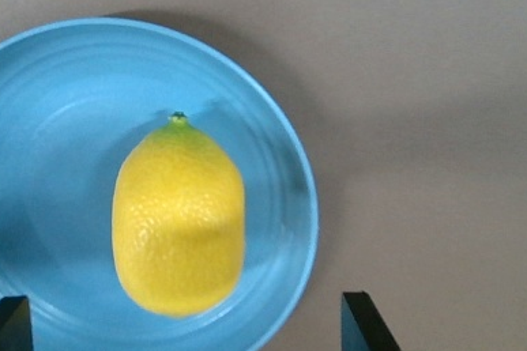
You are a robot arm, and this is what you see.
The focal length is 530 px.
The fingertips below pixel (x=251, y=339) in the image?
no

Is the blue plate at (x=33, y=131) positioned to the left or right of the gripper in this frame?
left

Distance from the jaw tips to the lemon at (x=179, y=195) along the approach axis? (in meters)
0.055 m

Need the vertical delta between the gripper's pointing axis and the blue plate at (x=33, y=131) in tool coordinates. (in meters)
0.037 m up

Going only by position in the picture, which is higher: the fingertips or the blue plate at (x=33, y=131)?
the blue plate at (x=33, y=131)

